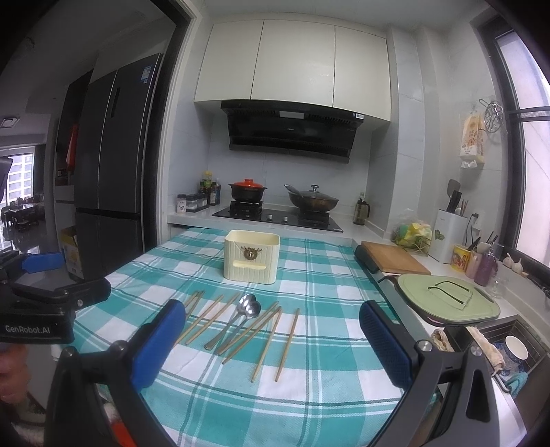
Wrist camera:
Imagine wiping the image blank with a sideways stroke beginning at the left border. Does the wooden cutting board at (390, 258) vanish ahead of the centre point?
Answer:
no
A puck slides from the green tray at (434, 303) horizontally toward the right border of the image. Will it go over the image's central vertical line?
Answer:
no
